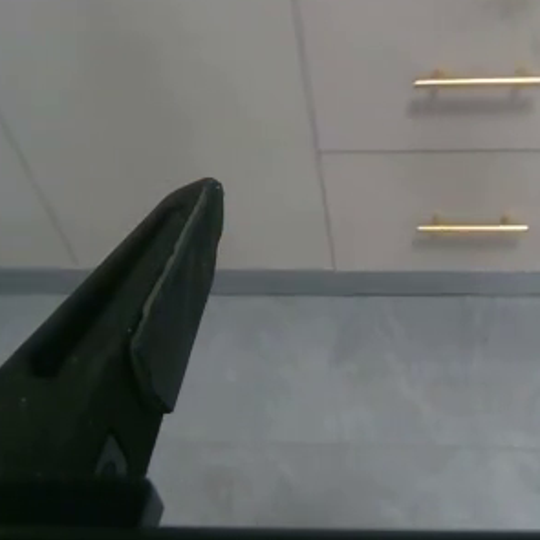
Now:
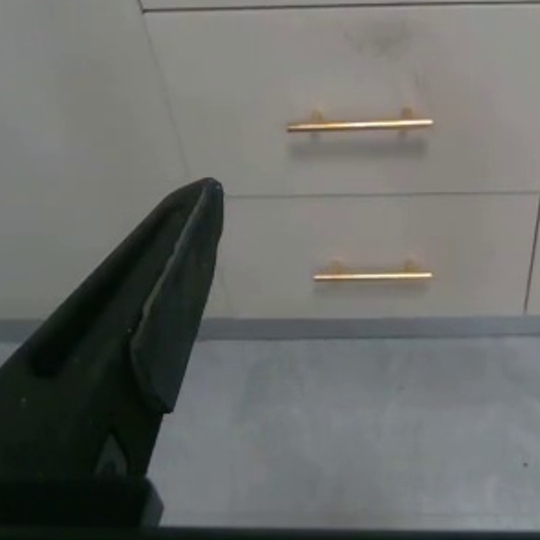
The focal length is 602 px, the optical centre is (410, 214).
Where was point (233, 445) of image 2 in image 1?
[337, 384]
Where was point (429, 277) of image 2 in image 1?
[524, 230]
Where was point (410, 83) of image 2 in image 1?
[527, 45]
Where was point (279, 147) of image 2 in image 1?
[401, 103]
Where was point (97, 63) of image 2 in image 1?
[250, 20]
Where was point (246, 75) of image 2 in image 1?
[380, 35]
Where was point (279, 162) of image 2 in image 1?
[397, 118]
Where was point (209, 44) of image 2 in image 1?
[352, 5]
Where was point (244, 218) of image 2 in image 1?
[358, 172]
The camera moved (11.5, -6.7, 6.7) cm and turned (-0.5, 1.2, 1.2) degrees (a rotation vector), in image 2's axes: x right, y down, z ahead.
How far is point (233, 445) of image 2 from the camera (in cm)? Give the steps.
Same point in image 1: (337, 384)
Lens distortion: small
With the camera's turn undone = (337, 384) rotated by (0.5, -1.2, -1.2) degrees = (328, 380)
Shift in x = 328 - 233 = 95 px
Pixels from centre = 328 - 410 = -82 px
Depth = (focal length * move right - pixels from centre * move ahead) / shift = (602 * 11.5 - (-82) * 6.7) / 95 = (6923 - (-549.4)) / 95 = 7472.4 / 95 = 78.7 cm
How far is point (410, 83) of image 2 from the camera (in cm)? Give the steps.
Same point in image 1: (527, 45)
Lens distortion: small
With the camera's turn undone = (527, 45) rotated by (0.5, -1.2, -1.2) degrees = (511, 38)
Shift in x = 511 - 410 = 101 px
Pixels from centre = 511 - 410 = 101 px
Depth = (focal length * move right - pixels from centre * move ahead) / shift = (602 * 11.5 - 101 * 6.7) / 101 = (6923 - 676.7) / 101 = 6246.3 / 101 = 61.8 cm
